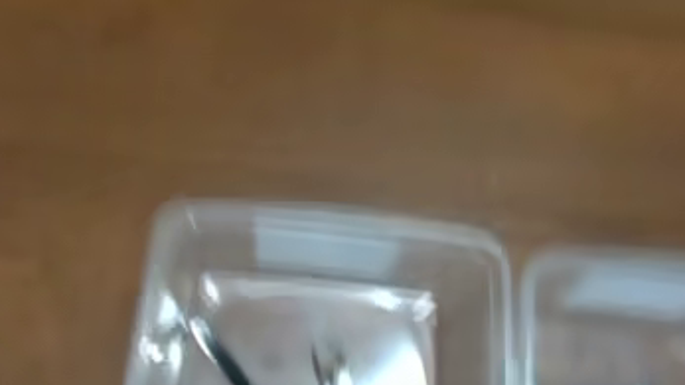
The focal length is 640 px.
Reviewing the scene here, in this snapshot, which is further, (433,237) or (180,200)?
(180,200)

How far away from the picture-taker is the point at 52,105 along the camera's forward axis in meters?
0.451

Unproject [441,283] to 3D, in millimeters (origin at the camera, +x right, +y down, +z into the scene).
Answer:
(60, 56, 394)

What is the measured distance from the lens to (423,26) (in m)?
0.508

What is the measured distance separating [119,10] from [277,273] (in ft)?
0.782

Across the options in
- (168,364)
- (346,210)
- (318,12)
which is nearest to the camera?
(168,364)

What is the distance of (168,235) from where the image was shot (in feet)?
1.072

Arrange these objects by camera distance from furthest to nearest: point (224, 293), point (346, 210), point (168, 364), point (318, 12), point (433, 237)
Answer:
1. point (318, 12)
2. point (346, 210)
3. point (224, 293)
4. point (168, 364)
5. point (433, 237)

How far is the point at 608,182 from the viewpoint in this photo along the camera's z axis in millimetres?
474

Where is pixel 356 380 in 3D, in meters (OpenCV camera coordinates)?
(0.009, 0.119, 0.400)

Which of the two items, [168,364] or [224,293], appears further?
[224,293]

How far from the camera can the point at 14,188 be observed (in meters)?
0.425

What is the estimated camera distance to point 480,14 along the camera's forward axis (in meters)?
0.519

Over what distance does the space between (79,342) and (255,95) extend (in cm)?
20.9

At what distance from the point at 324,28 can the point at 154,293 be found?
0.264 meters

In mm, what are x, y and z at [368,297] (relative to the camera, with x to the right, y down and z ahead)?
(16, 69, 421)

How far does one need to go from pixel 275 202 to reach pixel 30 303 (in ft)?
0.563

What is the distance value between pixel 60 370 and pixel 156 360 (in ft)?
0.325

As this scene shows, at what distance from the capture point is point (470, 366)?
409 millimetres

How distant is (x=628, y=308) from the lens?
39.3 cm

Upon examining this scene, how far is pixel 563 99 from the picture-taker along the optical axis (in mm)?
497

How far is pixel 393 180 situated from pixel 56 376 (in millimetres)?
257

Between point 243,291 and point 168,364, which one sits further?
point 243,291
